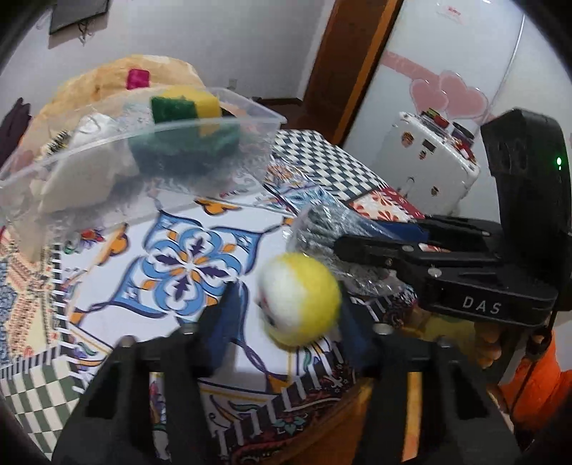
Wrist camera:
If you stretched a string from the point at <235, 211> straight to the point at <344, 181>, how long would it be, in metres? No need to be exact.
0.16 m

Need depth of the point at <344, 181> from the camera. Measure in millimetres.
274 mm

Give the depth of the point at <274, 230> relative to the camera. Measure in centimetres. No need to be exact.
18 cm

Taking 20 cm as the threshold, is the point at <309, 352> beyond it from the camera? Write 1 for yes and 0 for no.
0

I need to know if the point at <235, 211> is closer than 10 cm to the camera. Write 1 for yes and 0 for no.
0

